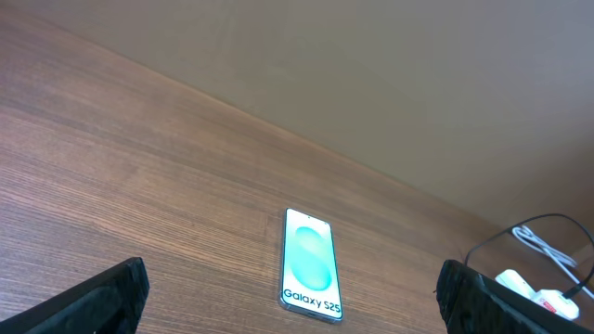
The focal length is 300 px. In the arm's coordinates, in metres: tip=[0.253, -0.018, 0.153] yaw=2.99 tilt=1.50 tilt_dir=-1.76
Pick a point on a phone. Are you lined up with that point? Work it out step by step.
Phone: pixel (310, 286)
Going straight down, the gripper lands: below the image
Gap right in the image ≈ 0.099 m
Gap up in the image ≈ 0.142 m
Image right, in the arm's axes = (cos(yaw), sin(yaw)) = (cos(2.99), sin(2.99)) = (-0.989, 0.151)
Image up, in the arm's axes = (-sin(yaw), cos(yaw)) = (-0.151, -0.989)
Move = gap right × image right + gap up × image up = 0.099 × (-0.989, 0.151) + 0.142 × (-0.151, -0.989) = (-0.119, -0.125) m
Target = tip + move = (0.253, -0.018) + (-0.119, -0.125) = (0.134, -0.143) m
Distance to move = √((-0.119)² + (-0.125)²) = 0.173 m
Lined up (within 0.02 m)? 0.173 ≥ 0.02, so no
